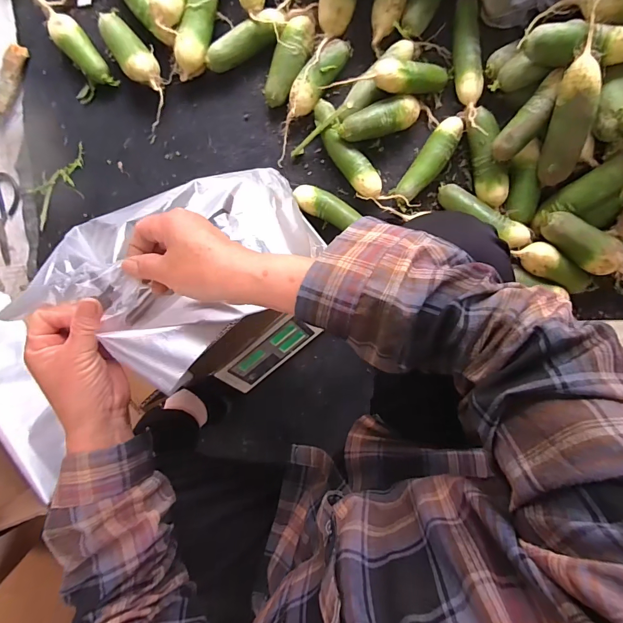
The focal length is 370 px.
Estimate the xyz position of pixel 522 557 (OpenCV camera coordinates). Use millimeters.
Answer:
(99, 115, 171)

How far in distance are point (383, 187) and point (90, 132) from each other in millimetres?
650

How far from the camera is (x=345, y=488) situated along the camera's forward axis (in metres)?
0.396

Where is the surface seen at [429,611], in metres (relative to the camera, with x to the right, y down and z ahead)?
(0.063, 0.160, 0.196)

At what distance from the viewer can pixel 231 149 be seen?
0.772 meters

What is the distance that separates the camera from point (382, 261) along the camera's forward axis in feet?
0.849

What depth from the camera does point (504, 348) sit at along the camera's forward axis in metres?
0.223

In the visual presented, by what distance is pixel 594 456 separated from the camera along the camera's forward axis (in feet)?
0.568

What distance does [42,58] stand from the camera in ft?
2.643

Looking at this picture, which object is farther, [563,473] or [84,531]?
[84,531]

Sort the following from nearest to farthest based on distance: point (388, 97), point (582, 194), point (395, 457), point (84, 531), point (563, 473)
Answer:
point (563, 473), point (84, 531), point (395, 457), point (582, 194), point (388, 97)

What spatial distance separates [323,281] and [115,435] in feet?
0.798

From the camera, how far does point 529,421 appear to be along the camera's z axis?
20.2 cm

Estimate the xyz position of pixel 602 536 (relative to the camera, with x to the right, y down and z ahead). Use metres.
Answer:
(0.121, 0.094, 0.153)

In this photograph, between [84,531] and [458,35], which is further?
[458,35]

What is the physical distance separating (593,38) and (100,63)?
88.8cm

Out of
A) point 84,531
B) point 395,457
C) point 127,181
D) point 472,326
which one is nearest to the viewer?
point 472,326

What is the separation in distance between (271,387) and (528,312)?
0.639 m

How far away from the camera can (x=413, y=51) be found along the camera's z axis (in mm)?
683

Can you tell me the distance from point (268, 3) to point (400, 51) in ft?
0.965

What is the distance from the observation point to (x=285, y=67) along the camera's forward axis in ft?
2.306

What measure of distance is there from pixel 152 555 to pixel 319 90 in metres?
0.761

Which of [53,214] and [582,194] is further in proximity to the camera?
[53,214]
